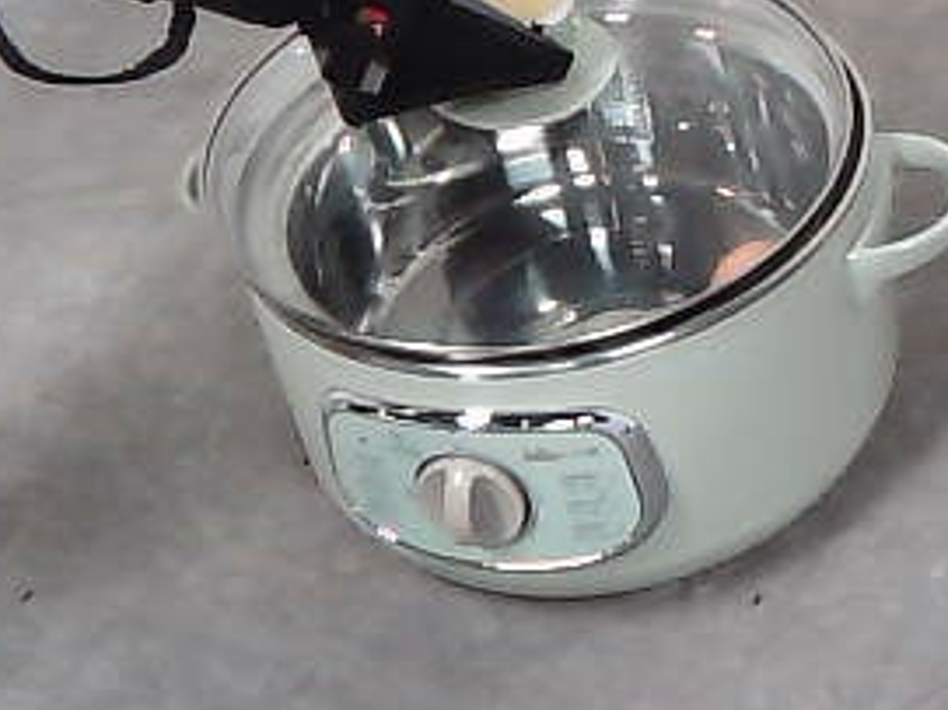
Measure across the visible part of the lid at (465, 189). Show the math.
Physical span ≈ 23.0 cm
Endpoints: (250, 274), (829, 46)
Span in pixels = √((829 − 250)² + (274 − 46)²) = 622 px
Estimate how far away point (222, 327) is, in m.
0.745
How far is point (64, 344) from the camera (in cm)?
75.0
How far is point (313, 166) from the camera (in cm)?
61.5
